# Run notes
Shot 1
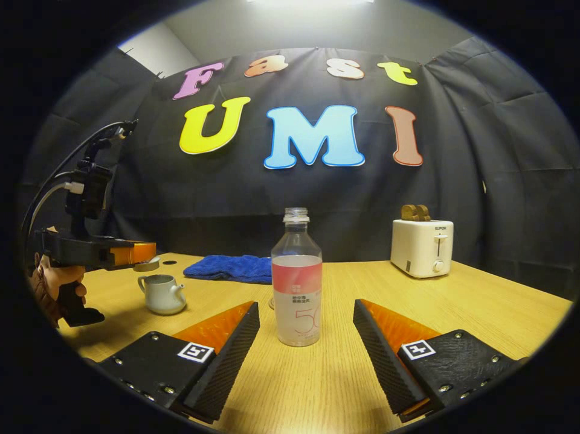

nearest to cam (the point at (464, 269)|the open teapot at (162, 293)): The open teapot at (162, 293)
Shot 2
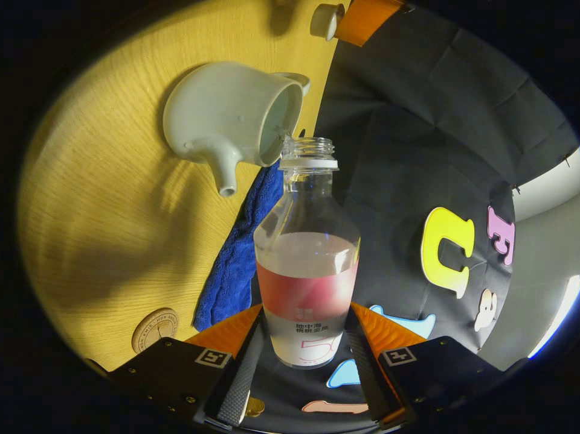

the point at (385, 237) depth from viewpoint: 50 cm
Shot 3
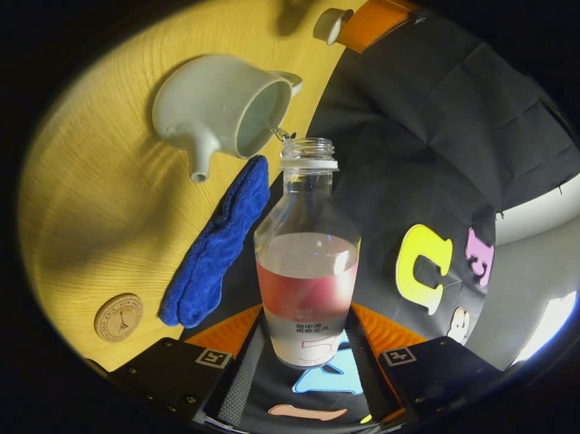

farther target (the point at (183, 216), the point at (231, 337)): The point at (183, 216)
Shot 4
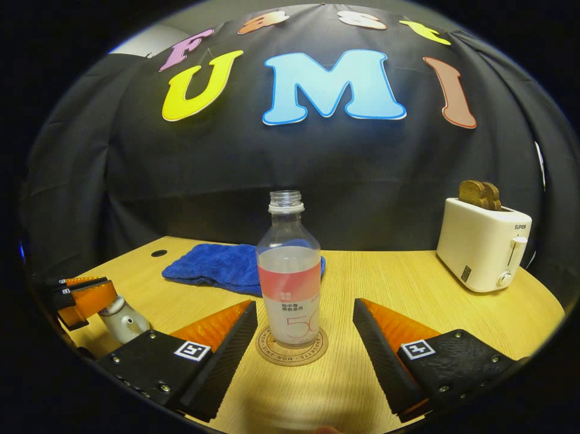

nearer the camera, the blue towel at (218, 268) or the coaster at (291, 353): The coaster
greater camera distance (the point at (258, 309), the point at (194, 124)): The point at (194, 124)
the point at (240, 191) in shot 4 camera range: 51 cm
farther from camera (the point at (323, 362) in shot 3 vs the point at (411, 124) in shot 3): The point at (411, 124) in shot 3
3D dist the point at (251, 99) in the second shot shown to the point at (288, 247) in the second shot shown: 8 cm
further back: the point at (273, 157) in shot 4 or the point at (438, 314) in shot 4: The point at (273, 157) in shot 4
